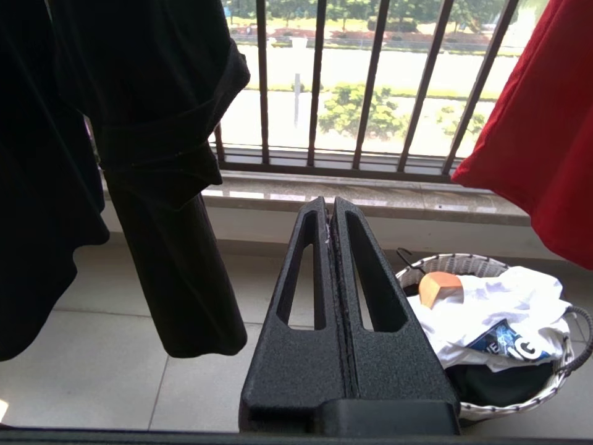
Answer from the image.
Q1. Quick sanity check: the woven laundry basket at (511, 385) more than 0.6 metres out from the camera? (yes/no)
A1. Yes

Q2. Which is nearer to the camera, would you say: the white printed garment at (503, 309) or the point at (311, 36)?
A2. The white printed garment at (503, 309)

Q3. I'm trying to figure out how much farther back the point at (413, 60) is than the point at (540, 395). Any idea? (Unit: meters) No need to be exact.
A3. Around 0.32 metres

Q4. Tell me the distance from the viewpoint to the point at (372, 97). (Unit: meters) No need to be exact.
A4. Around 1.13 metres

